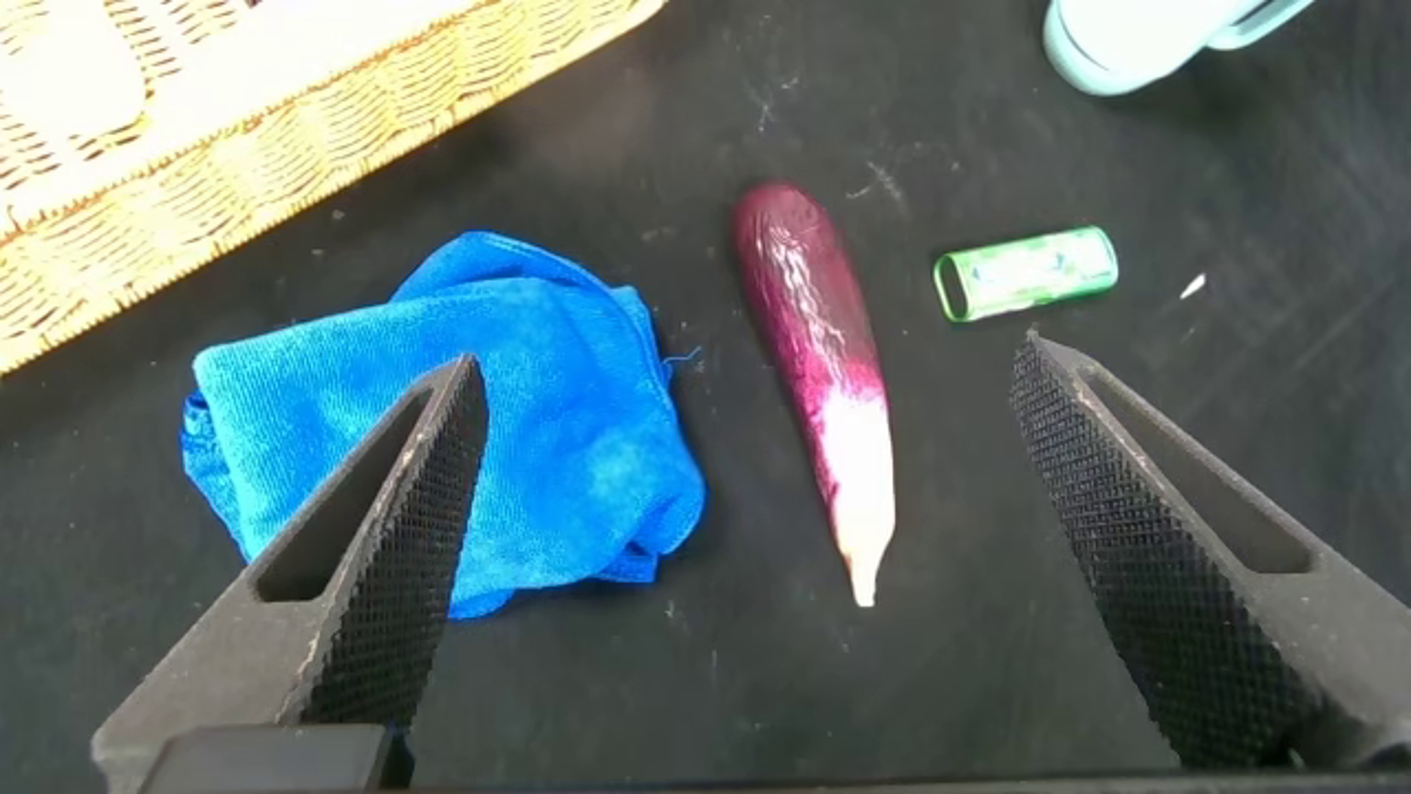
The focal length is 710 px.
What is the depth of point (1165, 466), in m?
0.093
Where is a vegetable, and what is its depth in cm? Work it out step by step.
Position in the image: (796, 272)
Edges: (764, 185), (890, 534)
Size in the image = √((890 - 764)² + (534 - 185)²) = 371 px
Actual size ≈ 14.9 cm
Distance from the camera = focal length × actual size / size in the image = 710 × 14.9 / 371 = 28.5 cm
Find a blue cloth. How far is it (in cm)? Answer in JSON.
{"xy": [589, 492], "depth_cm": 23.3}
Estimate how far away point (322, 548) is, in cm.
8.2
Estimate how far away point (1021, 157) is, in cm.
35.6
